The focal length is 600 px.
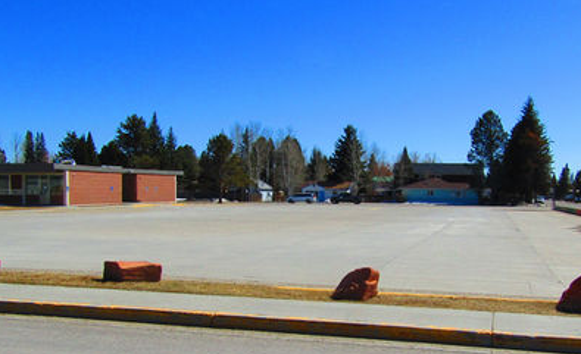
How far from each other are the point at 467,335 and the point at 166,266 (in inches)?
332

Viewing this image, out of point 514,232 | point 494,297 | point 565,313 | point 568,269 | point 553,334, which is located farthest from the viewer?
point 514,232

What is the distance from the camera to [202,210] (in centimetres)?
5097

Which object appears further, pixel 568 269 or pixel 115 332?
pixel 568 269

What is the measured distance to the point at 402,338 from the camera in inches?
286

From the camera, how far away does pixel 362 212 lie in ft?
167

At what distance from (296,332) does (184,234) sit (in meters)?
16.8

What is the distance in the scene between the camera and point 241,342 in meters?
7.19

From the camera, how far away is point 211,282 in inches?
435

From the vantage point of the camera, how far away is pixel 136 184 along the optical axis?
6387cm

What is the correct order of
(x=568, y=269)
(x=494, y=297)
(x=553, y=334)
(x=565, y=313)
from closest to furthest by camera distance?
(x=553, y=334), (x=565, y=313), (x=494, y=297), (x=568, y=269)

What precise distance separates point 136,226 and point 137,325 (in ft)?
67.9

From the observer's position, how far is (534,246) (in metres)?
20.1

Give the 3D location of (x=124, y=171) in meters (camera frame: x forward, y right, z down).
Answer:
(61.68, -16.83, -0.64)

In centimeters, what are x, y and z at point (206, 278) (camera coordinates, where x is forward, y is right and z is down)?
(1192, -163, 198)

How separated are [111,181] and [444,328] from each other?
181 ft

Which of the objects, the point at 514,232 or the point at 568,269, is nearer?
the point at 568,269

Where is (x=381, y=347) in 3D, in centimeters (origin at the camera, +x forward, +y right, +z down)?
(695, 106, 197)

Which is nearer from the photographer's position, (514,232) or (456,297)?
(456,297)

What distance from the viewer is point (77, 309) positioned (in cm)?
862

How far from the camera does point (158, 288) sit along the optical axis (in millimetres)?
10017

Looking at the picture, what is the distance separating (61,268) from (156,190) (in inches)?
2171

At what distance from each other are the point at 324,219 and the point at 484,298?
27.3 meters
